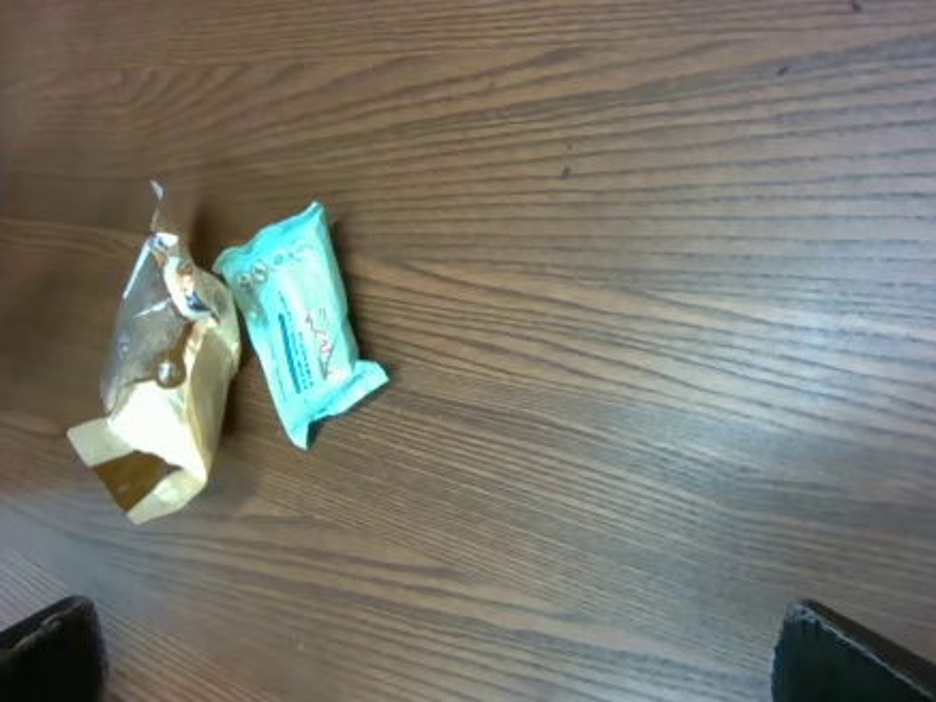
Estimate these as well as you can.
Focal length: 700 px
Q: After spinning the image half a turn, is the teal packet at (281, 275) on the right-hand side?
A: yes
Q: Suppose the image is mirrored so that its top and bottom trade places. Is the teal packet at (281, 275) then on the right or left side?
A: left
